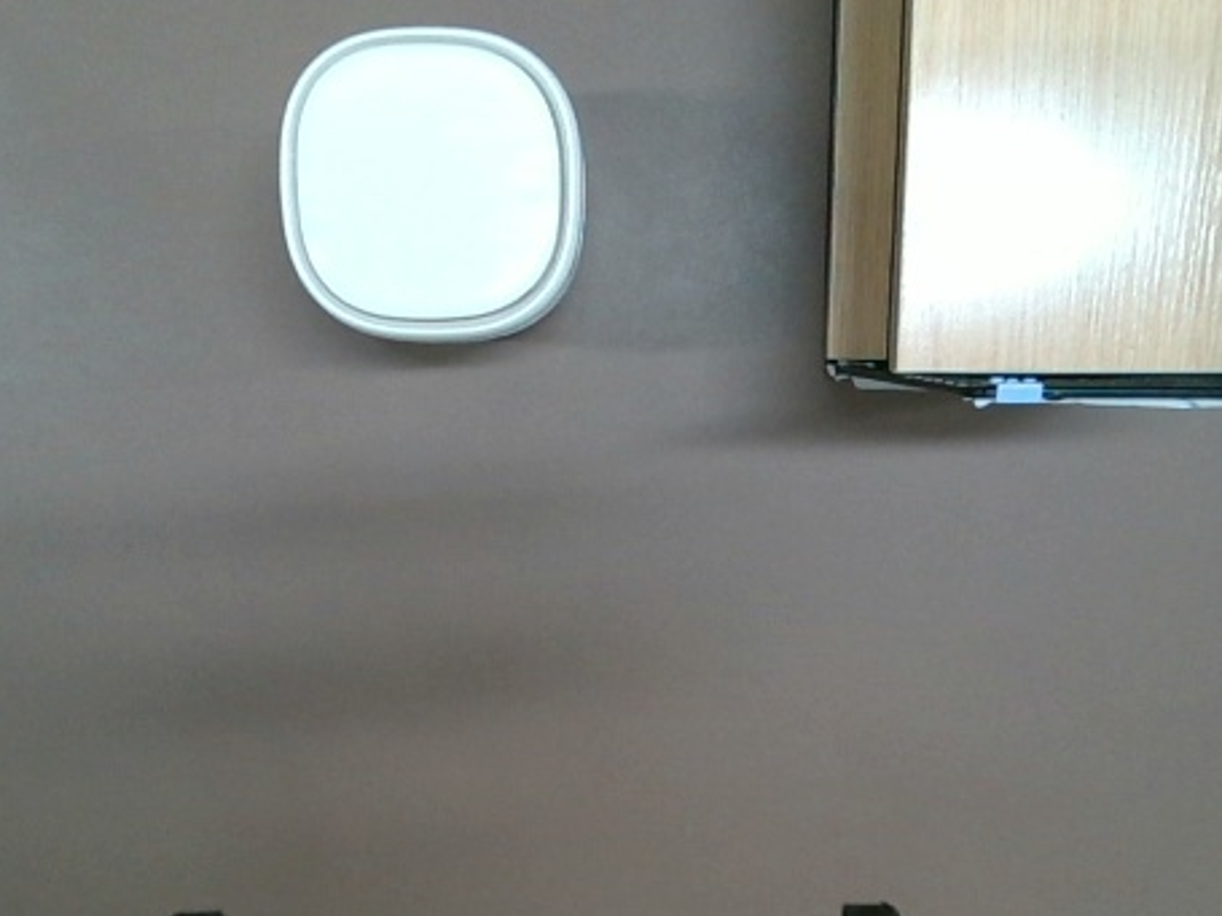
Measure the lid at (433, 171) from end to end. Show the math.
True size ≈ 13.1 cm
Edges: (433, 30), (433, 339)
Size in pixels = 339 − 30 = 309 px
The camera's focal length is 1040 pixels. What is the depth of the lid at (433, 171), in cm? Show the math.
Distance = focal length × true size / size in pixels = 1040 × 13.1 / 309 = 44.1 cm
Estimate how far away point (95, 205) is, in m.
0.574
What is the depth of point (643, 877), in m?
0.653
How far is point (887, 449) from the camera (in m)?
0.595
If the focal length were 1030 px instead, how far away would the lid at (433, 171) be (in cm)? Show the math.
Distance = focal length × true size / size in pixels = 1030 × 13.1 / 309 = 43.7 cm
